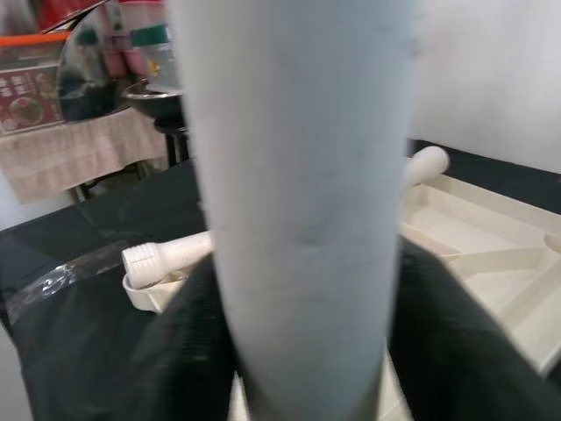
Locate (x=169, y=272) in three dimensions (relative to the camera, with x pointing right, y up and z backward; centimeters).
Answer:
(-12.7, -6.9, -39.0)

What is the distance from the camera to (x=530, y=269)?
0.403 meters

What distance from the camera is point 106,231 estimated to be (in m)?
0.552

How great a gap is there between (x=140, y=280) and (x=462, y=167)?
56.9 centimetres

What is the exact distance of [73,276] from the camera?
461 mm

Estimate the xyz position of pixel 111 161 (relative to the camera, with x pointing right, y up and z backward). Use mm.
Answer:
(-535, 147, -1088)

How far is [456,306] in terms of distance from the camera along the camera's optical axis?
63mm

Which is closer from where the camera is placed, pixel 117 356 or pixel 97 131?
pixel 117 356

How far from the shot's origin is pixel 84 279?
0.455 m

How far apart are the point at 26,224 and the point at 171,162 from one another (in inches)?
20.66

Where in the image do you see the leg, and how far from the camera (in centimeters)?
[298, 220], 5.3 centimeters

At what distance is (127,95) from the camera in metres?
0.955

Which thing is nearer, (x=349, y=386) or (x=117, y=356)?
(x=349, y=386)

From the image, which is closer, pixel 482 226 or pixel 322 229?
pixel 322 229

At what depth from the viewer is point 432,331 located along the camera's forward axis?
0.061 metres

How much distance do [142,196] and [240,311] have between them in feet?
2.096

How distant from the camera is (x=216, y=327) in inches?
2.46

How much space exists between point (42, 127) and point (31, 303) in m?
0.751
